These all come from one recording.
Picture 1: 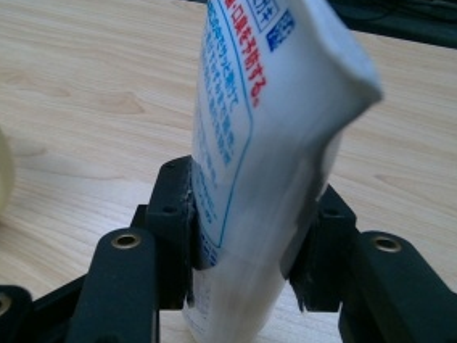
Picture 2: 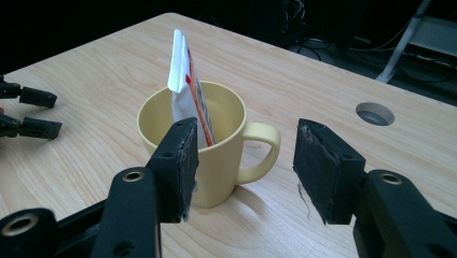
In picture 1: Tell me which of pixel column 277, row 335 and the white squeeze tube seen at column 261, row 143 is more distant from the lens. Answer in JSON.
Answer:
{"value": "pixel column 277, row 335"}
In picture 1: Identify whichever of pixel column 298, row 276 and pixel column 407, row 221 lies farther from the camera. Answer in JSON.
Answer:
{"value": "pixel column 407, row 221"}
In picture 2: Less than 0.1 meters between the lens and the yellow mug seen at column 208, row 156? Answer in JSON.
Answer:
{"value": false}
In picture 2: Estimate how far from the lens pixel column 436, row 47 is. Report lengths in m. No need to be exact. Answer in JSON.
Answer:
{"value_m": 1.23}
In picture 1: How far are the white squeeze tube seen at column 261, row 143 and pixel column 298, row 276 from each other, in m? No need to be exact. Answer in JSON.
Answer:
{"value_m": 0.04}
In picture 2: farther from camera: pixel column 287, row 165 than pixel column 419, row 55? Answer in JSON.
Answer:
{"value": false}
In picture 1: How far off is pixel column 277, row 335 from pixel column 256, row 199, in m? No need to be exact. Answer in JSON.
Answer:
{"value_m": 0.13}
